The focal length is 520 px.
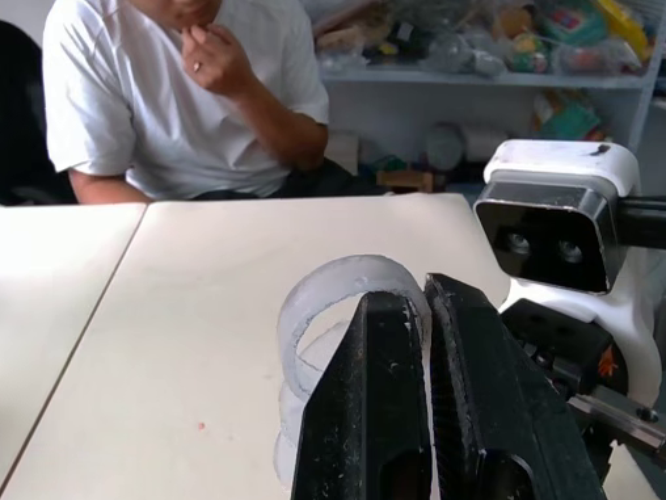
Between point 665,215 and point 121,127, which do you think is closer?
point 665,215

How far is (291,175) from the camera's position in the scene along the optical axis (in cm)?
94.1

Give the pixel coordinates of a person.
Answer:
(182, 71)

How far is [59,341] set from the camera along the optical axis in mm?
414

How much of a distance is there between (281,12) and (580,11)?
3.253ft

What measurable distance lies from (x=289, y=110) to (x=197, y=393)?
0.61 meters

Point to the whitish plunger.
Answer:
(319, 320)

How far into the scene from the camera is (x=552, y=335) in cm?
15.0

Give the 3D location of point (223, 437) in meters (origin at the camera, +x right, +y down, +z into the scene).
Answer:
(-0.068, 0.118, 0.326)

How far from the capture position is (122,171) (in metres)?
0.84

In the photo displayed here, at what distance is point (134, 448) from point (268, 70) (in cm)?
68.4

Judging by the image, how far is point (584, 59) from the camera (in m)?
1.39

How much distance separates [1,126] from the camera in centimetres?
89.2

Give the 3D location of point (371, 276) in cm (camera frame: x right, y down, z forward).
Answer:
(0.7, 0.5, 9.6)

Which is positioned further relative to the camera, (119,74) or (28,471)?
(119,74)

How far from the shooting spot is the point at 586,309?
0.524 ft

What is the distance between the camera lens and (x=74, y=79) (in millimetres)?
783

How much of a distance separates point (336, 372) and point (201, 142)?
85.0 centimetres
